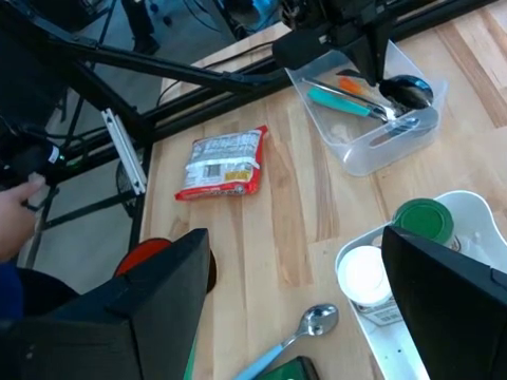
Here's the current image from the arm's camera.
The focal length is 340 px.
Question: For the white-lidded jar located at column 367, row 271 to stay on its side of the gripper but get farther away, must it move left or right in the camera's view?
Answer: right

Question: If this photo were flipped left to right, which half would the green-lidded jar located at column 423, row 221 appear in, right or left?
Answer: left

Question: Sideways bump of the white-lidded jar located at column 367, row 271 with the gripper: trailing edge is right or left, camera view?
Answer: left

